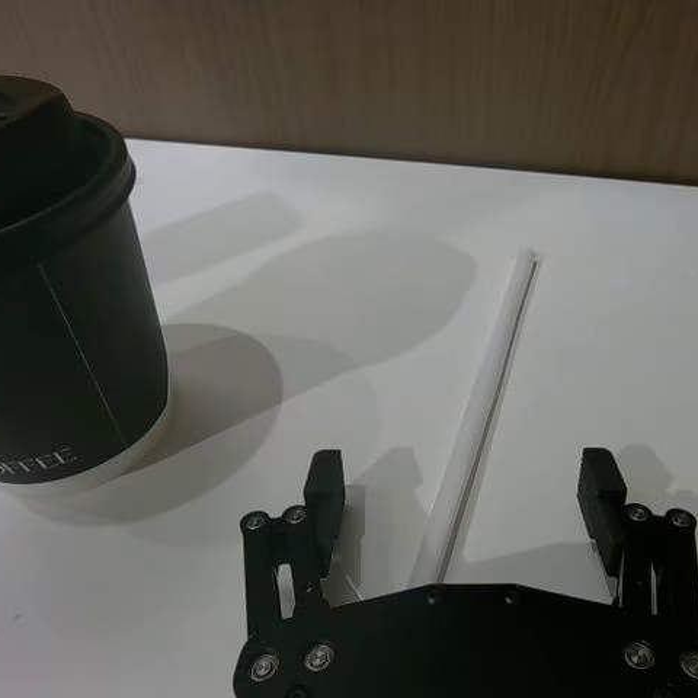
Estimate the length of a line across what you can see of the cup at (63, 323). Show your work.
Real size ≈ 11.1 cm
Edge pixels: (63, 96), (63, 482)
Size in the image = 482 − 96 = 386 px
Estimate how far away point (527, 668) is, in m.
0.10
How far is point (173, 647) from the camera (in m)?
0.15
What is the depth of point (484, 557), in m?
0.17
